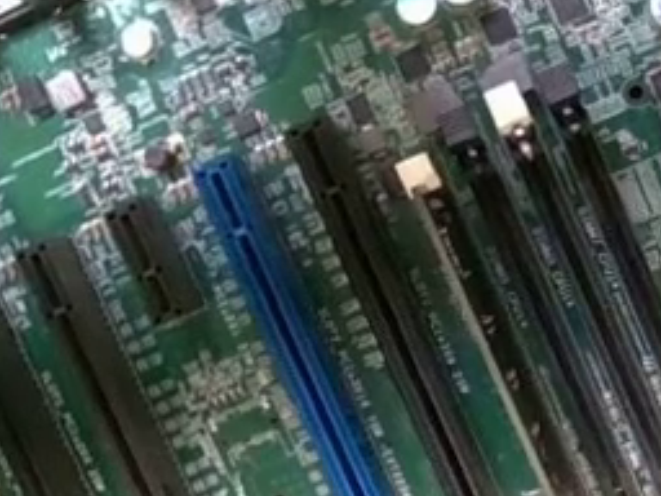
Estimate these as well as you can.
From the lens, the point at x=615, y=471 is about 20.2 cm away.
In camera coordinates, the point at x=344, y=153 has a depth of 20.8 cm.
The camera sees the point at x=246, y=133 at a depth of 21.6 cm.
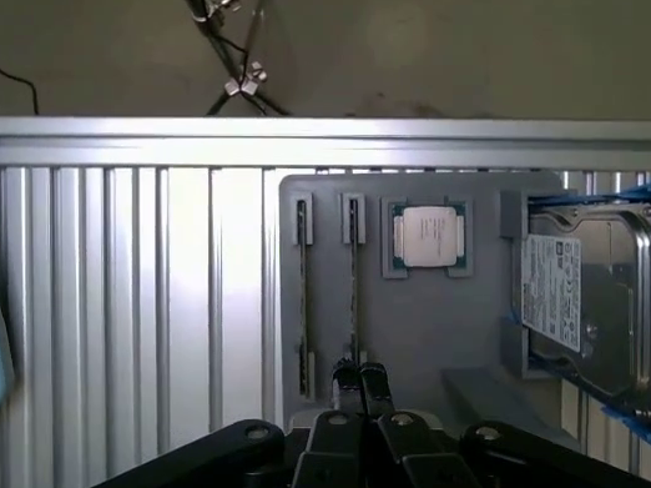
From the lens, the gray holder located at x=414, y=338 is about 35.9 cm away.
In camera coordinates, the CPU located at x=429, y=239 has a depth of 34.4 cm.
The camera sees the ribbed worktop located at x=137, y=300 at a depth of 36.2 cm.
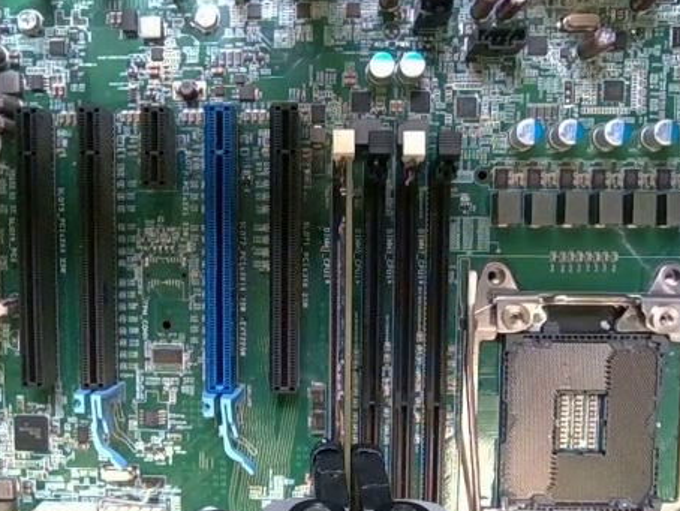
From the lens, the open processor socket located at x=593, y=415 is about 19.5 cm away.
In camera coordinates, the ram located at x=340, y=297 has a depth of 19.2 cm.
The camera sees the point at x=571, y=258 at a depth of 19.5 cm.
